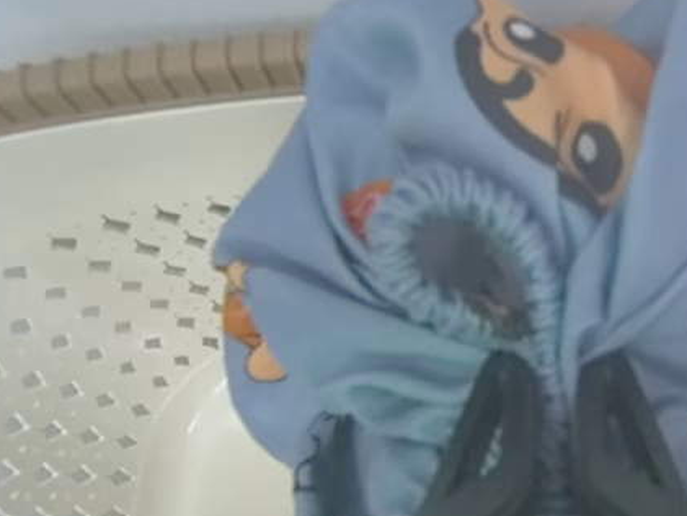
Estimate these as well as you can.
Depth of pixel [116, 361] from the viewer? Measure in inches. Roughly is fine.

11 inches

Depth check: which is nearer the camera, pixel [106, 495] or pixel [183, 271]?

pixel [183, 271]

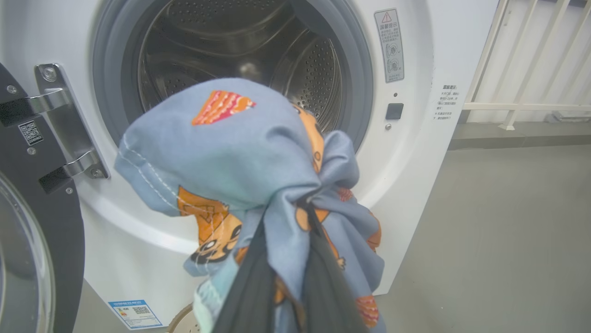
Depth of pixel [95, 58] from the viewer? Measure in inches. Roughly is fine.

9 inches

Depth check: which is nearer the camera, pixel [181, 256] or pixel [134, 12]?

pixel [134, 12]

